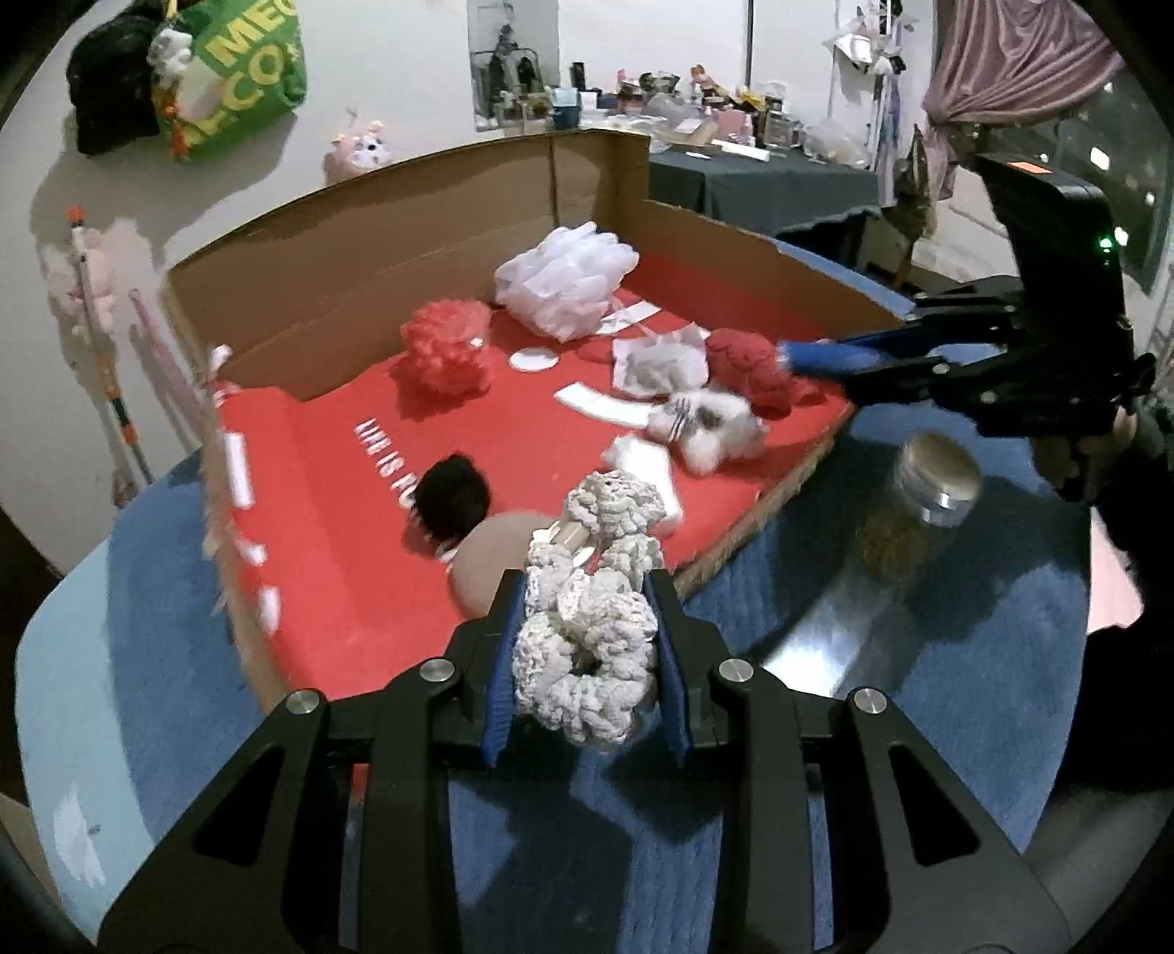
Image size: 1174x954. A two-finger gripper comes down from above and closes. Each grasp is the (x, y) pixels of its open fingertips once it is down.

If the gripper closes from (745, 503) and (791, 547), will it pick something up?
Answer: Yes

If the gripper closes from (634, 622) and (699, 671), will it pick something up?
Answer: No

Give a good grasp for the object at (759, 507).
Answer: [[755, 495], [801, 532]]

